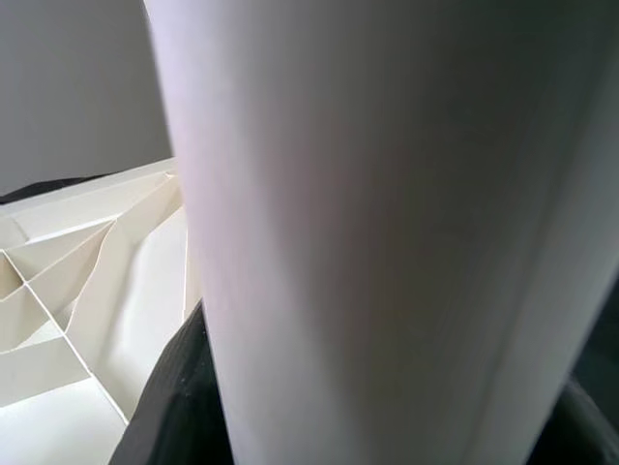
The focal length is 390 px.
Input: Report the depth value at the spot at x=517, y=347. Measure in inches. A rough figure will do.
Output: Approximately 2 inches.
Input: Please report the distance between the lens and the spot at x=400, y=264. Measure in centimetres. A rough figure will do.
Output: Approximately 5 centimetres.
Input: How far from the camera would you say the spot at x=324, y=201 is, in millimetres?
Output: Approximately 40 millimetres.
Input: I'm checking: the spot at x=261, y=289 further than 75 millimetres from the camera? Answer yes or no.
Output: No.
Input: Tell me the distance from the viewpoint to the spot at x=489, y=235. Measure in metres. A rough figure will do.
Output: Approximately 0.04 metres.
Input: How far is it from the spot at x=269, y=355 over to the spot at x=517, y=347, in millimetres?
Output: Approximately 34 millimetres.
